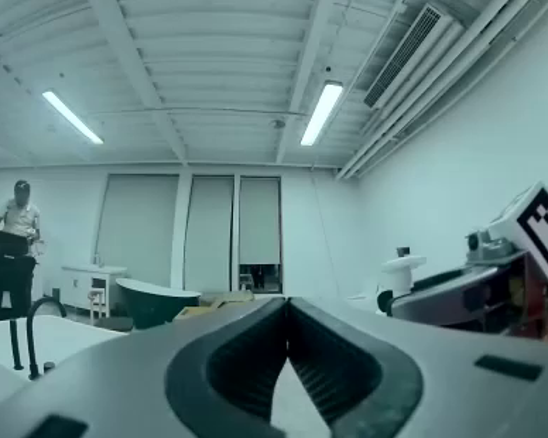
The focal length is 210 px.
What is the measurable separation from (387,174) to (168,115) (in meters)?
3.526

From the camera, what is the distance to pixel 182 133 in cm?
315.2

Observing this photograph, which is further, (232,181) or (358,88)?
(232,181)

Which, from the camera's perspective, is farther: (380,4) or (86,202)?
(86,202)

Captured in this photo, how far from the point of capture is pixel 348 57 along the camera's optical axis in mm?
1780

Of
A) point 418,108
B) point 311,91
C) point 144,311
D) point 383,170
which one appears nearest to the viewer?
point 418,108

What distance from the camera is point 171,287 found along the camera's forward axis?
348.3cm

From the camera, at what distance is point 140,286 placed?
9.823 ft

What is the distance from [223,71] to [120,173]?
3187 millimetres

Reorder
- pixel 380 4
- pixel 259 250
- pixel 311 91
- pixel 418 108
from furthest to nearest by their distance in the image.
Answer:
1. pixel 259 250
2. pixel 311 91
3. pixel 418 108
4. pixel 380 4

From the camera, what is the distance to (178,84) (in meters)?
2.124

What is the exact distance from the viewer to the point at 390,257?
3181 millimetres

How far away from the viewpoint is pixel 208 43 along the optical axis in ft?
5.300

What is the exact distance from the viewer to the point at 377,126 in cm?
266.2

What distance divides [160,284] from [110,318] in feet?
5.719

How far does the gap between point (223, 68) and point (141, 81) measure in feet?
3.111

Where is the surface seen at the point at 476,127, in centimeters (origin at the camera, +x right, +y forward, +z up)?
(208.2, 153.2, 86.6)

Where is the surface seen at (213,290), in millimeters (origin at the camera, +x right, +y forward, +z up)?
(-1045, 3650, -1262)

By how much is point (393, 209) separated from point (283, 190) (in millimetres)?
2003

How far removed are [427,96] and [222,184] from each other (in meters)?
3.537

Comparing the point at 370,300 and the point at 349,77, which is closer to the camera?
the point at 349,77

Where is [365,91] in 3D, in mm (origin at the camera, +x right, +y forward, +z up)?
(1147, 2238, 1583)

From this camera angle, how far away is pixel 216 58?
1814 millimetres
